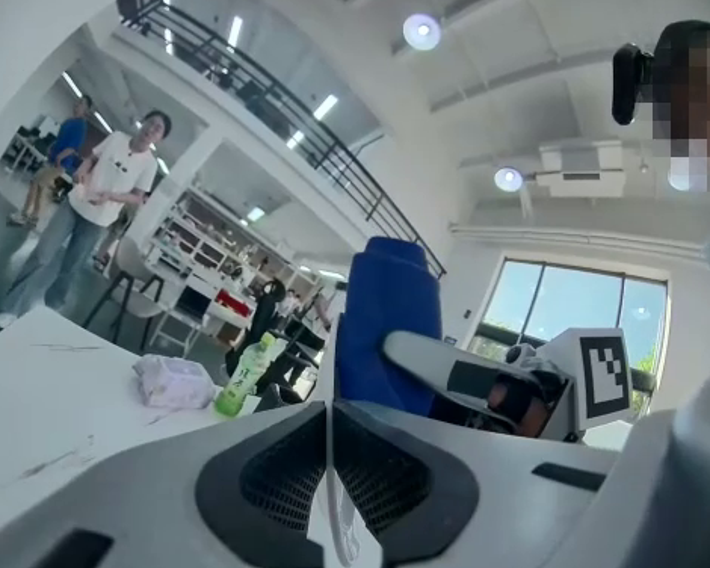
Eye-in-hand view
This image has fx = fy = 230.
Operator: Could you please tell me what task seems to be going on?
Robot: A robotic gripper seems to be holding or handling a blue object near the table.
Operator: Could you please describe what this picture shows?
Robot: A wide-angle view from a gripper shows a white table with a few items on it, a blue object near another robotic gripper, and people in a bright workshop-like room with a railed upper level.
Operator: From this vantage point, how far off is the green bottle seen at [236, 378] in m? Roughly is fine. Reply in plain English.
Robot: Along the camera's viewing axis, the green bottle seen at [236, 378] is 0.4 meters out.
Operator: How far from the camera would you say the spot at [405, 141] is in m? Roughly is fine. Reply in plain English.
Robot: Seen from the camera, the spot at [405, 141] lies at a depth of 4.4 meters.
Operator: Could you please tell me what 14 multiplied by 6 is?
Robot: 14 multiplied by 6 is 84.
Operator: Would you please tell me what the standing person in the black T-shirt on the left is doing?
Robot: The T-shirt of the person standing on the left is actually white, and they seem to be standing with their hands held in front of them.
